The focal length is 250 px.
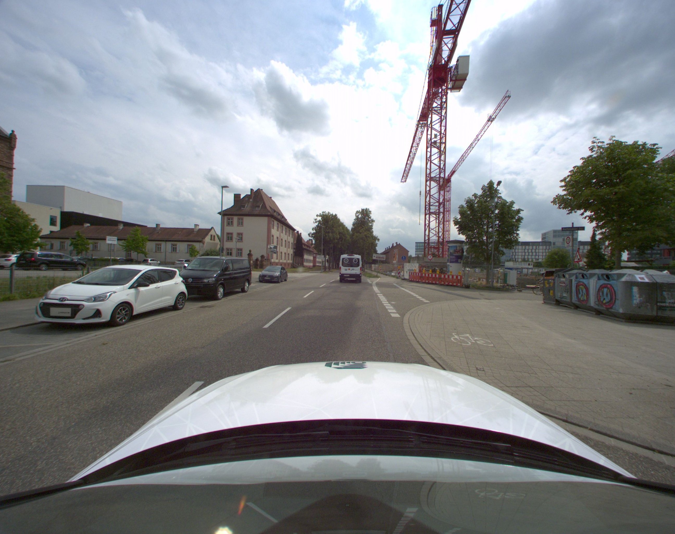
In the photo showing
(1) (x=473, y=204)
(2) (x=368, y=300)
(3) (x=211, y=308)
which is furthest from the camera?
(1) (x=473, y=204)

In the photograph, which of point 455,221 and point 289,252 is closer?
point 455,221

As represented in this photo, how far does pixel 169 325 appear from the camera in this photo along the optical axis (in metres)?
6.49

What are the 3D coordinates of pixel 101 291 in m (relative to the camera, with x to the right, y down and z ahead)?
(-5.84, 0.62, 6.11)

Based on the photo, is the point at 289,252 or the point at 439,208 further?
the point at 289,252

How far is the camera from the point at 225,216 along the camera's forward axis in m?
54.4

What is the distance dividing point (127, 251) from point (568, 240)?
64.9 m

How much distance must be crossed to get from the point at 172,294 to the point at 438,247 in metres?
31.4

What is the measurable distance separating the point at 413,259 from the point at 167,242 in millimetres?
52019

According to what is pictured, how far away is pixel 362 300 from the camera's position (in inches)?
426

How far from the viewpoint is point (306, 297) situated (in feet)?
39.7

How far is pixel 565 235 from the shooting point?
1349 centimetres

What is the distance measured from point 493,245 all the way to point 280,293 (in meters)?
18.4

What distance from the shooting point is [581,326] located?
668 cm

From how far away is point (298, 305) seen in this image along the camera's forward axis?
965 centimetres

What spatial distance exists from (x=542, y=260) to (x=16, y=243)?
85187 millimetres

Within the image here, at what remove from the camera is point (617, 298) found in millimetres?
7835

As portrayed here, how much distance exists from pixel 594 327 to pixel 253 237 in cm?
5456

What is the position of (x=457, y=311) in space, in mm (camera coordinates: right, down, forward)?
(3981, 1569, 8733)

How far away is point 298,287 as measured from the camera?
17561 mm

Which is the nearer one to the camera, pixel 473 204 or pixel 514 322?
pixel 514 322

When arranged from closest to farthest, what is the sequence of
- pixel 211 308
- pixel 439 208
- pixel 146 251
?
1. pixel 211 308
2. pixel 439 208
3. pixel 146 251

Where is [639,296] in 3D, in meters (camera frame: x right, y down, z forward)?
(8.90, 0.91, 7.55)
